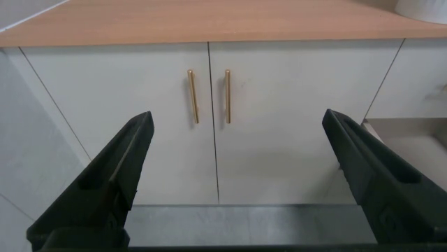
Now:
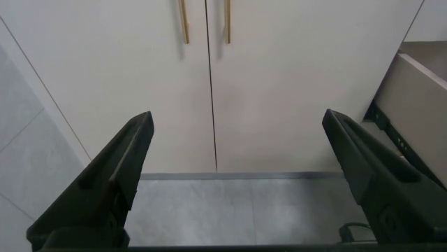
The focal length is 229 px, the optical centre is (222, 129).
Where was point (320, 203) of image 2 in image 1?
[307, 229]
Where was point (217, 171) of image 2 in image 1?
[219, 203]
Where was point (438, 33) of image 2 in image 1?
[392, 113]
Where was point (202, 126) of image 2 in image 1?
[207, 172]
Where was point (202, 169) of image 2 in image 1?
[206, 201]
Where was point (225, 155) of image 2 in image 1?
[226, 192]
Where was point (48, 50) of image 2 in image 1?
[87, 124]
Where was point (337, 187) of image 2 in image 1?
[323, 215]
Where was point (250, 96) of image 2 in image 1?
[246, 153]
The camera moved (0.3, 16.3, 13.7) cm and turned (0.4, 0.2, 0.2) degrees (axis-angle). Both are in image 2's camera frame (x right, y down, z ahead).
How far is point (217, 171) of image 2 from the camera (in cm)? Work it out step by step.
Same point in image 1: (219, 203)
Lens distortion: small
Corrected for the turn = (219, 203) rotated by (-0.4, -0.2, -0.2) degrees = (218, 205)
Disparity in y = 205 - 171 = 34 px
Pixels from centre = 205 - 129 = 76 px
Depth = (focal length * move down - pixels from centre * move ahead) / disparity = (229 * 16.3 - 76 * 13.7) / 34 = (3732.7 - 1041.2) / 34 = 2691.5 / 34 = 79.2 cm
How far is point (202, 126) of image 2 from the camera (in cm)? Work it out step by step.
Same point in image 1: (207, 172)
Lens distortion: small
Corrected for the turn = (207, 172) rotated by (-0.4, -0.2, -0.2) degrees = (206, 174)
Disparity in y = 174 - 126 = 48 px
Pixels from centre = 174 - 129 = 45 px
Depth = (focal length * move down - pixels from centre * move ahead) / disparity = (229 * 16.3 - 45 * 13.7) / 48 = (3732.7 - 616.5) / 48 = 3116.2 / 48 = 64.9 cm
